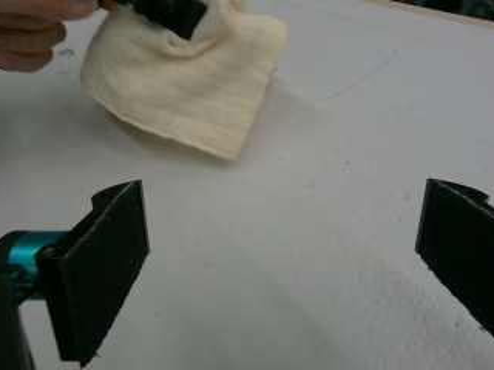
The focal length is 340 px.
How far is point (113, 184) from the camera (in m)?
0.221
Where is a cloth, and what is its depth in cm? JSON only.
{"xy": [182, 87], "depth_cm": 21.9}
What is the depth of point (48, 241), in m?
0.073
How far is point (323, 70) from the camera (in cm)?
31.0
